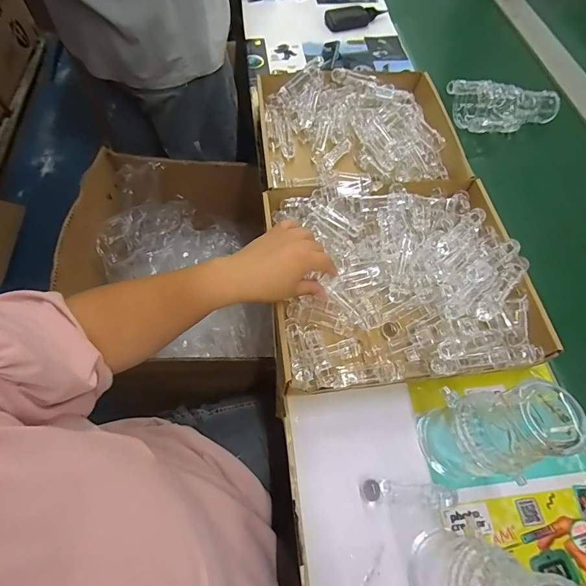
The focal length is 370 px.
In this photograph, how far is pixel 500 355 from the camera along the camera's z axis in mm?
417

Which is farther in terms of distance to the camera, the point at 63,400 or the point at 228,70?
the point at 228,70

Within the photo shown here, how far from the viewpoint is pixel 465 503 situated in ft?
1.277

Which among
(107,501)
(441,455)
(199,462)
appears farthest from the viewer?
(199,462)

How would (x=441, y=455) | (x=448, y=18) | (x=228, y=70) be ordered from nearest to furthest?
1. (x=441, y=455)
2. (x=228, y=70)
3. (x=448, y=18)

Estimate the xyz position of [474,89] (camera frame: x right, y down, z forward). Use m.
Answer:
(0.332, -0.372, 0.677)

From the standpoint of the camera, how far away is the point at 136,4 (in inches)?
24.55

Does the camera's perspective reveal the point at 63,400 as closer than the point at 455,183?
Yes

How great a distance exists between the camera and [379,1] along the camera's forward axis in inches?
34.32

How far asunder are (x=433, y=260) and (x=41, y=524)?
0.455 metres

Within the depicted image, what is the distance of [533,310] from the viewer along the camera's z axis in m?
0.443

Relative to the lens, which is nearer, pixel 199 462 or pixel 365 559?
pixel 365 559

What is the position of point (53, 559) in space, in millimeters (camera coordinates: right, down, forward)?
(-133, 148, 206)

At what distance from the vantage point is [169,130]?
88.2 cm

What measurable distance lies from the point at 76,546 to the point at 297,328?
0.293 meters

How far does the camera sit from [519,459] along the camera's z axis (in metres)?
0.297

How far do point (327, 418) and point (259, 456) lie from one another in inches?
5.68

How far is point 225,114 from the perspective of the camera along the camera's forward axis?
2.906ft

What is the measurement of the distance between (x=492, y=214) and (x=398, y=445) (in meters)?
0.355

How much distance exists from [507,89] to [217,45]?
1.803 ft

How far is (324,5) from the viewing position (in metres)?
0.871

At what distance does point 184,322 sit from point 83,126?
1750mm

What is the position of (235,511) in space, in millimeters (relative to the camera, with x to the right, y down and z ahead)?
(-67, 257, 436)
